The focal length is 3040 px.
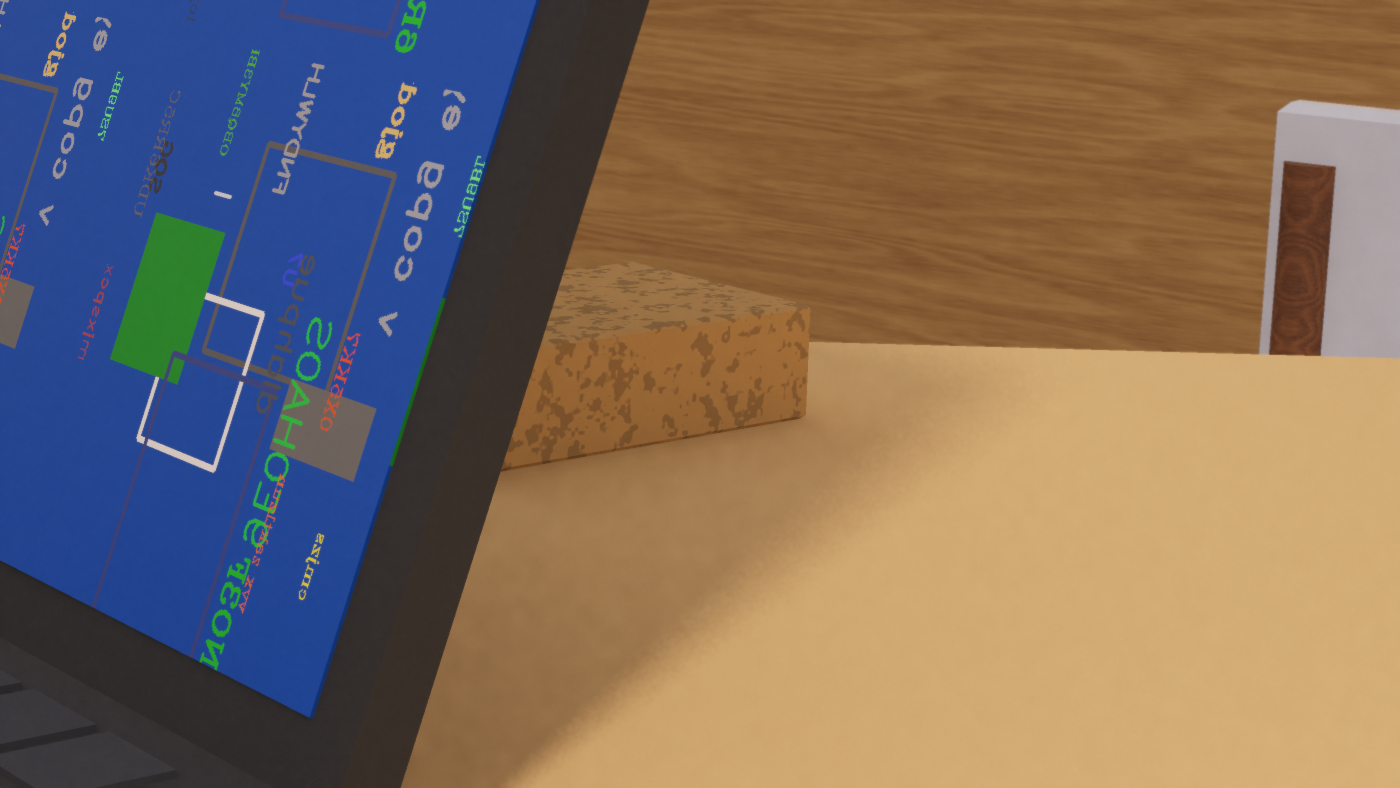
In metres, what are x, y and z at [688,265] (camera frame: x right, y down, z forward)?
(-0.012, -0.130, 3.077)

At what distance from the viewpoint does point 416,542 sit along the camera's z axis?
33.9cm

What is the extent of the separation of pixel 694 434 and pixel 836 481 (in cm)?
3.8

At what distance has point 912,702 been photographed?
16.64 inches

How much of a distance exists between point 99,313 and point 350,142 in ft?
0.173

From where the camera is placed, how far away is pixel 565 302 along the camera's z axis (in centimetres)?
57.5

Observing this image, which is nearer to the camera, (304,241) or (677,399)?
(304,241)

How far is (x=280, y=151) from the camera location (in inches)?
14.83

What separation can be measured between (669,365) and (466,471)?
0.220 meters

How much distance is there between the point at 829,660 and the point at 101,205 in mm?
122

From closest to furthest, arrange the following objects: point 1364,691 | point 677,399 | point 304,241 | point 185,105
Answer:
point 304,241
point 185,105
point 1364,691
point 677,399

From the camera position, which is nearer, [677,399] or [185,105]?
[185,105]

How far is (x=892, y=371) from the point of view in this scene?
63.1 centimetres

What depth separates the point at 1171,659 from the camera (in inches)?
17.55

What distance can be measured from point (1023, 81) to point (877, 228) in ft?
0.707

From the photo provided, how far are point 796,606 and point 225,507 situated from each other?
123 millimetres

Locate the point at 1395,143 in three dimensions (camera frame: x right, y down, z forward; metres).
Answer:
(0.354, -0.127, 1.548)

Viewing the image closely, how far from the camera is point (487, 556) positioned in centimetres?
48.6

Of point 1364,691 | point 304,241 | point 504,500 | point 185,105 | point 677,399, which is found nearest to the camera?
point 304,241

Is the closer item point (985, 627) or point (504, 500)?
point (985, 627)

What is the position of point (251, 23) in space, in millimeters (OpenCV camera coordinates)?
(-57, -47, 388)

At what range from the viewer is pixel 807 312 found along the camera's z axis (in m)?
0.581

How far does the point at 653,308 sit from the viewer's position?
572 mm
